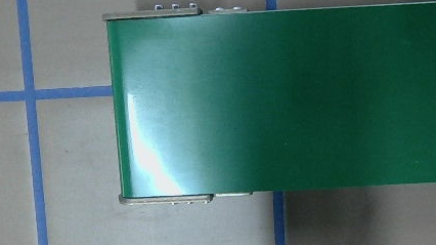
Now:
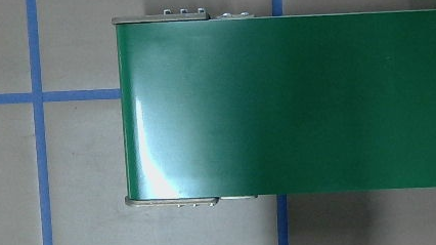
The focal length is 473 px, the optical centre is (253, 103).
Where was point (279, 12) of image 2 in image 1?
[273, 6]
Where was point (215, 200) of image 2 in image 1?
[209, 197]
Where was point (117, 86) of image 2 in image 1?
[109, 83]
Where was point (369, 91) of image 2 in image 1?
[365, 86]
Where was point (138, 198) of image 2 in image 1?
[132, 196]
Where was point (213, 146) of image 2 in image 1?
[207, 143]
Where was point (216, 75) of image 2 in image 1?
[209, 71]
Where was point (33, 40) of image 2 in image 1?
[24, 37]
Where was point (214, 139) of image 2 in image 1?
[208, 136]
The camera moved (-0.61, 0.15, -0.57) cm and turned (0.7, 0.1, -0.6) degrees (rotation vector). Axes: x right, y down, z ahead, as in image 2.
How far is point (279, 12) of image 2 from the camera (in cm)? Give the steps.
Same point in image 1: (273, 6)
Lens distortion: small
Without the rotation = (273, 6) rotated by (-0.7, -0.1, 0.6) degrees = (273, 12)
Disparity in x = 273 − 279 = -6 px, too small to triangulate
Depth ≈ 45.9 cm
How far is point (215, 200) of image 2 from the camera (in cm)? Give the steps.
Same point in image 1: (209, 197)
Lens distortion: small
Without the rotation = (209, 197) rotated by (-0.7, -0.1, 0.6) degrees = (207, 203)
Disparity in x = 207 − 215 = -8 px, too small to triangulate
Depth ≈ 40.4 cm
